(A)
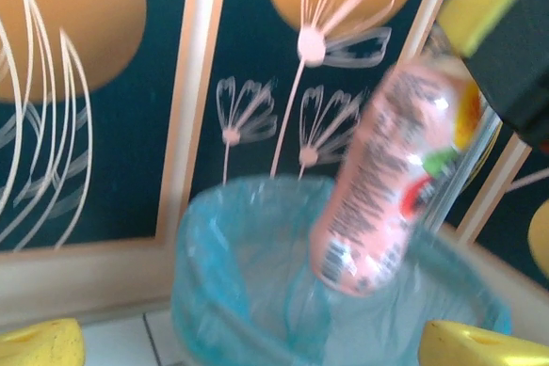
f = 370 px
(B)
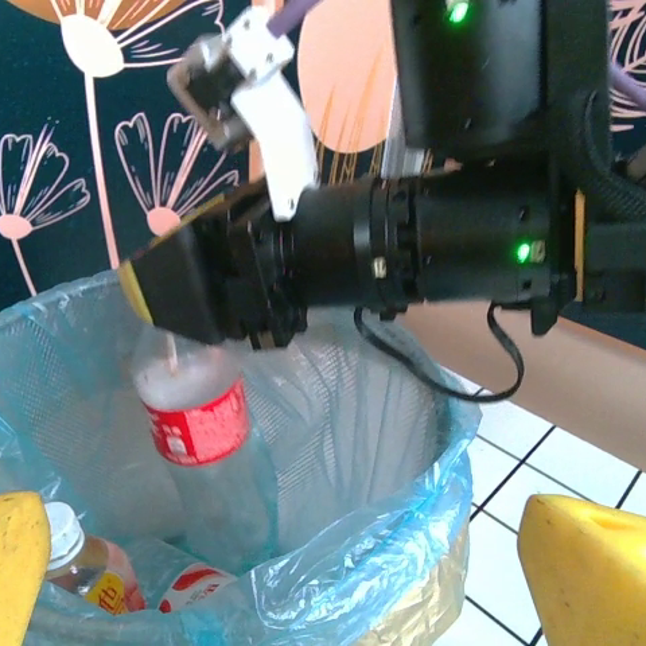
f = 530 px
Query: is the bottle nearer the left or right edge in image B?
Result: Left
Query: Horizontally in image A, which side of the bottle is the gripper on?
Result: Left
